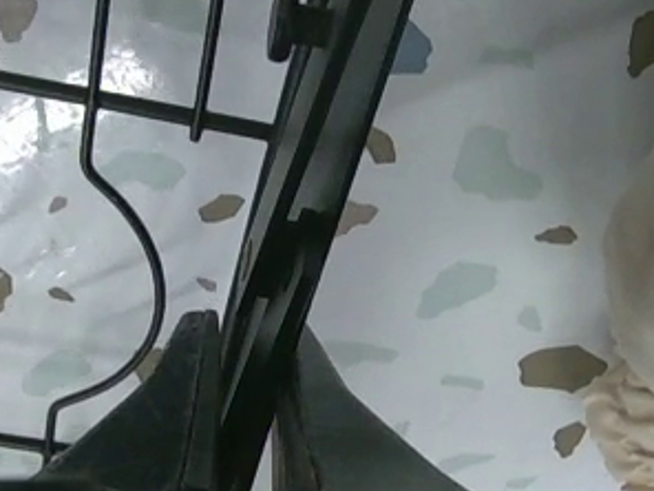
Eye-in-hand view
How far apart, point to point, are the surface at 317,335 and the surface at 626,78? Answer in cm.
Approximately 8.9 centimetres
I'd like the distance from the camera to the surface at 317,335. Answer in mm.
Approximately 209 millimetres
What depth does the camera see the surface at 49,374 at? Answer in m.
Approximately 0.215 metres
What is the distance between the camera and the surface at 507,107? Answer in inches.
Approximately 6.9 inches
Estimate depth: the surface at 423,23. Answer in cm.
Approximately 16.4 centimetres
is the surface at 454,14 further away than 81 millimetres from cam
Yes
